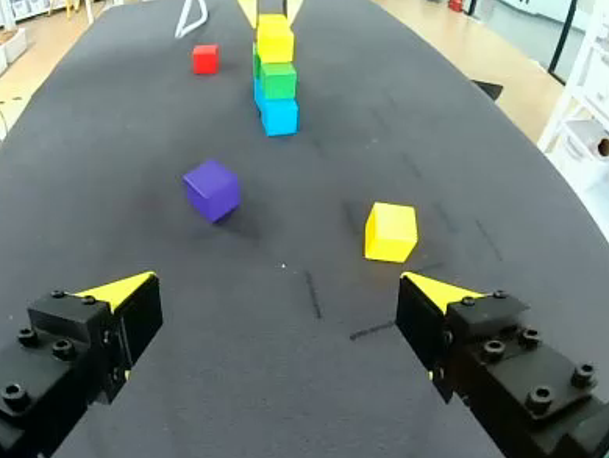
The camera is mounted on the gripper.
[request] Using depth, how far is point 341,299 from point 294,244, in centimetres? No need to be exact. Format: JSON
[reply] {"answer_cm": 5}
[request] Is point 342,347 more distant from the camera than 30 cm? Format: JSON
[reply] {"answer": false}
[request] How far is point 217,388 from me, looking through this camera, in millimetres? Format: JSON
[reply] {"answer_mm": 172}
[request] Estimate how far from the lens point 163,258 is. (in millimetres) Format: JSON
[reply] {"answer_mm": 219}
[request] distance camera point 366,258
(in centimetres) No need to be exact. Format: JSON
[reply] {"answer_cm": 23}
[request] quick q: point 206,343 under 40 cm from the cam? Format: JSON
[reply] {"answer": true}
